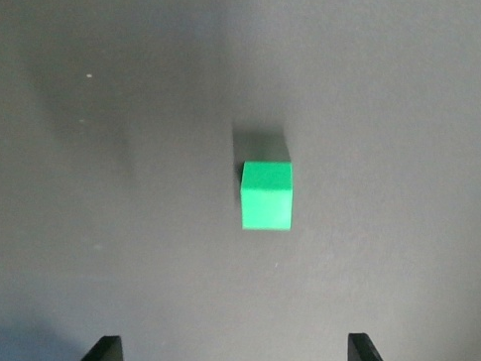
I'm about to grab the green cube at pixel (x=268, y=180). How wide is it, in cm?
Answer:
approx. 3.4 cm
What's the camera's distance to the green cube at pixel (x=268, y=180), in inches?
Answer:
approx. 10.3 in
